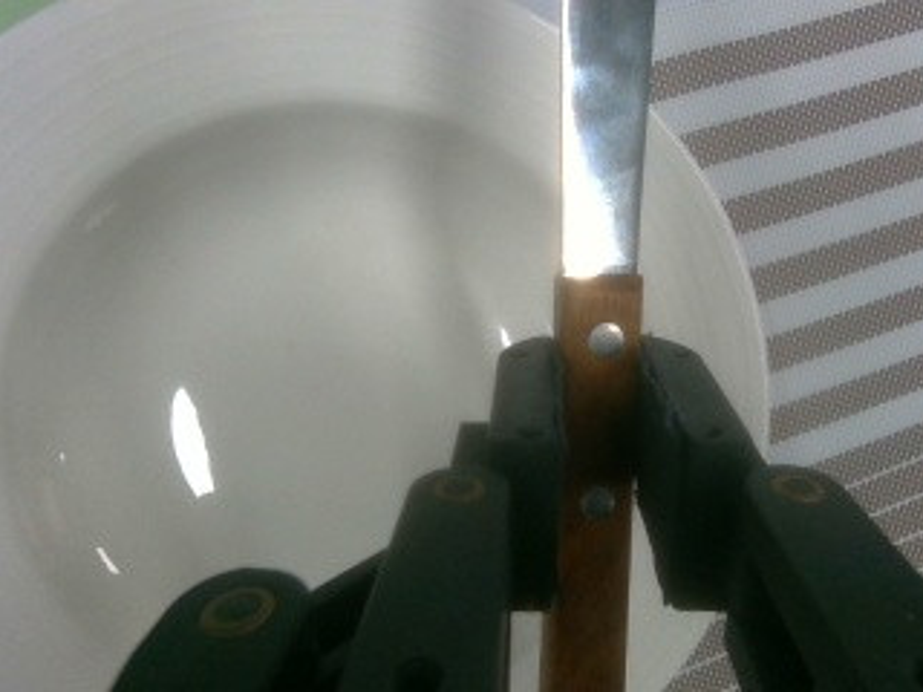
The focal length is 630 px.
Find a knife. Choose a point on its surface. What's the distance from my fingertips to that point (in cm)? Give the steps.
Where the fingertips would meet: pixel (587, 382), depth ≈ 11.2 cm
Knife: pixel (601, 557), depth ≈ 9.1 cm
Ahead = object depth - fingertip depth = 9.1 - 11.2 = -2.1 cm
Right of the fingertips ≈ 0.0 cm
Down from the fingertips ≈ 2.4 cm
Distance = √(ahead² + right² + down²) = √((-2.1)² + 0.0² + 2.4²) = 3.2 cm
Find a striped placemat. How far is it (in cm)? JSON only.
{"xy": [881, 122], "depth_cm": 20.7}
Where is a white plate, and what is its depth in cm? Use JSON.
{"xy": [243, 177], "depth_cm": 15.2}
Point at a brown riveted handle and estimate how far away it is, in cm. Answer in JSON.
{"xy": [595, 301], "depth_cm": 8.7}
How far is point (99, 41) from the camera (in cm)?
13.0
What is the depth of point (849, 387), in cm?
21.4
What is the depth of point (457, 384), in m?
0.18
